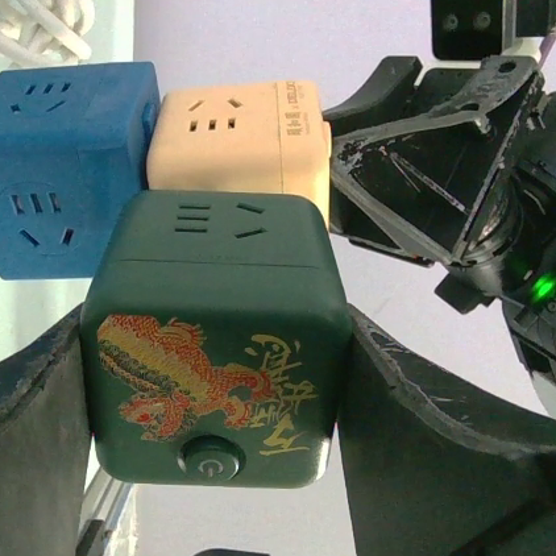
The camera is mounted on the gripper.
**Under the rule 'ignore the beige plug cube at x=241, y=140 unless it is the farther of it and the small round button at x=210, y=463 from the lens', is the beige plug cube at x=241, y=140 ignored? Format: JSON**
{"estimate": "no"}

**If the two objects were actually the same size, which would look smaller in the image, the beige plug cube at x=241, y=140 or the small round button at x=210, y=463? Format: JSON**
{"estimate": "the beige plug cube"}

